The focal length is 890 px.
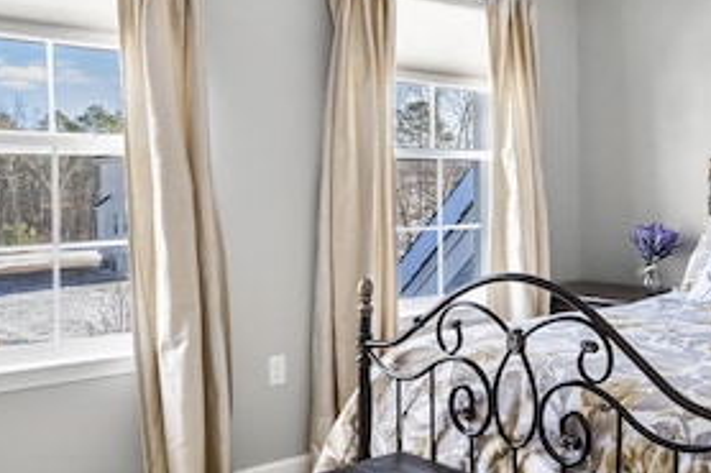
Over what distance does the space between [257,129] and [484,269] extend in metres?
1.44

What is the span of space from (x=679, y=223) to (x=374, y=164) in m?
1.58

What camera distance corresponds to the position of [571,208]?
15.5 ft

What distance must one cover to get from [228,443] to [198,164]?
1007mm

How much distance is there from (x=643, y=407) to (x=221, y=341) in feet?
5.71

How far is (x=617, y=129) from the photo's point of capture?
453 centimetres

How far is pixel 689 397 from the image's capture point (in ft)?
6.60

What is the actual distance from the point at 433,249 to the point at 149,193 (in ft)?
5.12

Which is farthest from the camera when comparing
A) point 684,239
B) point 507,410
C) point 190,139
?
point 684,239

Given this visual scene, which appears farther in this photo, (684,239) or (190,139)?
(684,239)

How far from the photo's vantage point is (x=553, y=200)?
15.2 feet

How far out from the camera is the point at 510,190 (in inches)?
171

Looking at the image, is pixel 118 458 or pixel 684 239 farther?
pixel 684 239

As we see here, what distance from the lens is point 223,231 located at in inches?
138

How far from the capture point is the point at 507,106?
14.1 feet

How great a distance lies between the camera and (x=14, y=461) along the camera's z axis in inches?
125

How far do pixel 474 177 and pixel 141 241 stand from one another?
1.82 m

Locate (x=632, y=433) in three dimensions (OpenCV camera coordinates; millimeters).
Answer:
(646, 460, 2014)

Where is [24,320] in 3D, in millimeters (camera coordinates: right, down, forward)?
(-1120, 288, 3387)

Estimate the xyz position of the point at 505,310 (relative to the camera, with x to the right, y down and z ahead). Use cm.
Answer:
(73, 36, 424)

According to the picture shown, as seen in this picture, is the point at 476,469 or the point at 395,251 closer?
the point at 476,469

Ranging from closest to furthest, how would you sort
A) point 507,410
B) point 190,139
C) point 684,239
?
point 507,410
point 190,139
point 684,239

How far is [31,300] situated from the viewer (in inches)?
134
